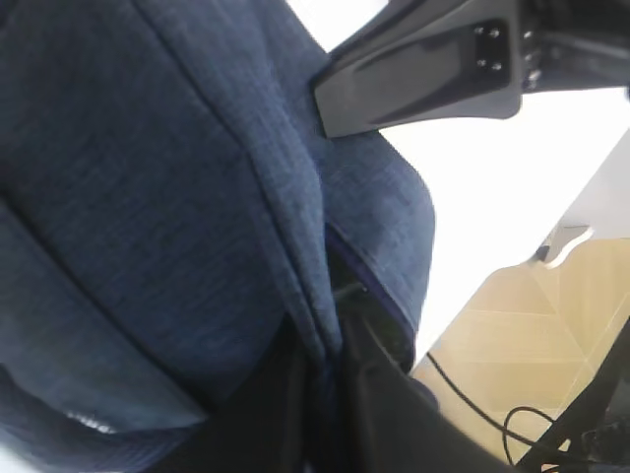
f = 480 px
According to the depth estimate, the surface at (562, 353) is 63.3 in from the camera.
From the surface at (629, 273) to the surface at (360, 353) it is 81.9 in.
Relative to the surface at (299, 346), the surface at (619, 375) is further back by 14.9 in.
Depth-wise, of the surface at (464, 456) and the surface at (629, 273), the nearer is the surface at (464, 456).
